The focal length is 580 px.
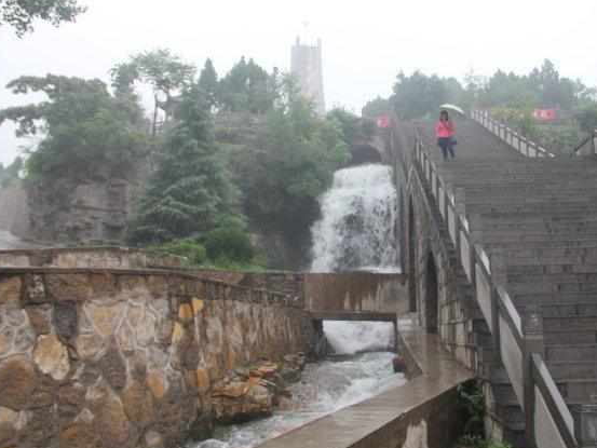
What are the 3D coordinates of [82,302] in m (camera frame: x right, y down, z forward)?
(-1.75, 0.64, 4.84)

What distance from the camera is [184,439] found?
6091mm

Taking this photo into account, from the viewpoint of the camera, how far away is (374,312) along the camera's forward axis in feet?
59.3

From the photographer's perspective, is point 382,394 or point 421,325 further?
point 421,325

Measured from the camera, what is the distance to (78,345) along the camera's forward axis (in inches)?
186

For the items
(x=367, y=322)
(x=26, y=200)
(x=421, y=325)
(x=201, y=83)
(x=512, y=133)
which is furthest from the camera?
(x=201, y=83)

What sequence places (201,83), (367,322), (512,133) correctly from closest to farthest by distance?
(367,322) → (512,133) → (201,83)

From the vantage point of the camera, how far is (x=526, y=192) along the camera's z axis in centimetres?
1245

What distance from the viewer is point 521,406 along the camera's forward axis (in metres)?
5.28

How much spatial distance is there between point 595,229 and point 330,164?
22747mm

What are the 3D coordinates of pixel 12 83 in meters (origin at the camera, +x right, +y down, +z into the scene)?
(-15.36, -7.56, 32.11)

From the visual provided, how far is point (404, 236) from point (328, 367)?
10412 millimetres

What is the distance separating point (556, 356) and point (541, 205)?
19.2 feet

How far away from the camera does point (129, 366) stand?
5280 millimetres

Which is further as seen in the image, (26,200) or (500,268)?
(26,200)

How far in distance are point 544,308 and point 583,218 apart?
4181 mm

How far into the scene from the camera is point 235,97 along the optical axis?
4273cm

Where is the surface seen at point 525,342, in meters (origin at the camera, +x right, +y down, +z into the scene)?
(1.97, 1.03, 4.96)

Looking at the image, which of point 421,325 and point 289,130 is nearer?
point 421,325

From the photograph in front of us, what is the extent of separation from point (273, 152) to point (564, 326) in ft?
86.0

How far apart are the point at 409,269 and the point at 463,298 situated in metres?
11.2

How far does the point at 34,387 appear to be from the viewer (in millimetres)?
4242

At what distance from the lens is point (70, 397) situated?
14.9 ft
